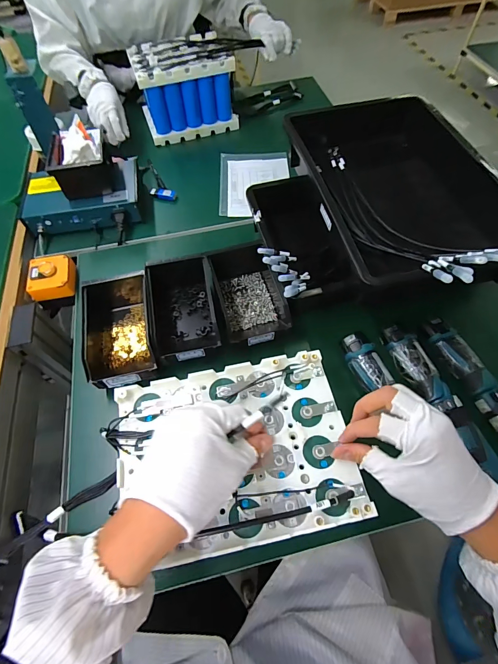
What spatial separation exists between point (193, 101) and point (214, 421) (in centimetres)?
86.4

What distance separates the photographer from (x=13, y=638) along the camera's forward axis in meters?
0.180

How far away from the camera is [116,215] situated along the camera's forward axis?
682 mm

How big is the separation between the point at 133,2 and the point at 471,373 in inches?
43.16

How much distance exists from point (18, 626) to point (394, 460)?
28.7cm

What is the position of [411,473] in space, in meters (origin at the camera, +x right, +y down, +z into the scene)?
(0.140, 0.122, 0.287)

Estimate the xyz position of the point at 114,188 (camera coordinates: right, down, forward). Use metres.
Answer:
(-0.275, -0.294, 0.684)

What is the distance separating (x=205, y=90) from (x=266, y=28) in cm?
22.5

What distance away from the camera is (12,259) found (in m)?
0.624

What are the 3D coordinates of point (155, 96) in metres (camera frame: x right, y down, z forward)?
(-0.223, -0.565, 0.800)

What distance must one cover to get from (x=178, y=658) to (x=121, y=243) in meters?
0.682

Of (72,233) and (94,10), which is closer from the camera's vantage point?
(72,233)

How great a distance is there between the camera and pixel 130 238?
27.56 inches

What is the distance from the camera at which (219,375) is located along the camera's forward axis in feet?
1.261

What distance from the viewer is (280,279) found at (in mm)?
529

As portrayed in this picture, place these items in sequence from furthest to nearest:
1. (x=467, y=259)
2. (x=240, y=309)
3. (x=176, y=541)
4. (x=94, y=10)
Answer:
(x=94, y=10) → (x=240, y=309) → (x=467, y=259) → (x=176, y=541)

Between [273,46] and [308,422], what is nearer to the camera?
[308,422]

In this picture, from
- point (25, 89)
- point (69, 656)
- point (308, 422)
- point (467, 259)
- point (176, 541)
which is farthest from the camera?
point (25, 89)

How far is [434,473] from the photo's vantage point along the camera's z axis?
276 mm

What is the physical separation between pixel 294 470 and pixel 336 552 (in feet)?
0.842

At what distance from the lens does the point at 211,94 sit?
32.87 inches

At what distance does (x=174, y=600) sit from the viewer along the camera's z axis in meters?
0.536

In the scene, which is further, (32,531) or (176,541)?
(32,531)
